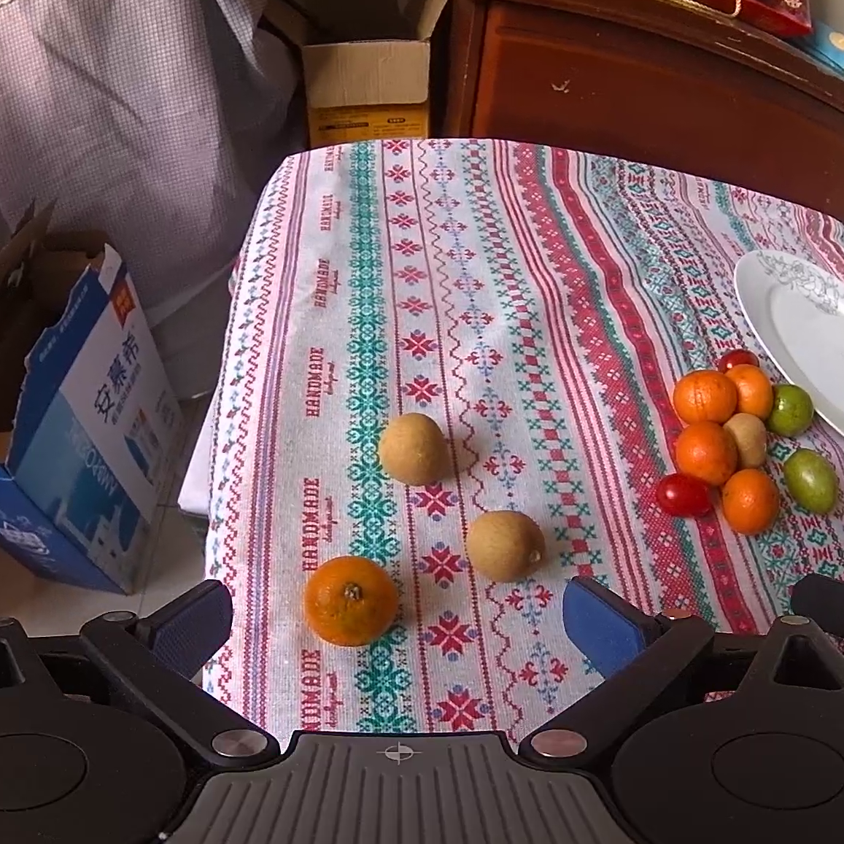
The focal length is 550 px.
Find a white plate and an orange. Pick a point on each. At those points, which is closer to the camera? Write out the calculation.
White plate: pixel (815, 326), depth ≈ 30.8 cm
Orange: pixel (349, 599), depth ≈ 16.8 cm
Compare the depths: 16.8 < 30.8
Answer: orange
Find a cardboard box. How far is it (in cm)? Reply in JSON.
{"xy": [41, 415], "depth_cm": 33.9}
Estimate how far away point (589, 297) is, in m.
0.297
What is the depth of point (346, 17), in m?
0.587
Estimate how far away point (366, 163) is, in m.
0.357
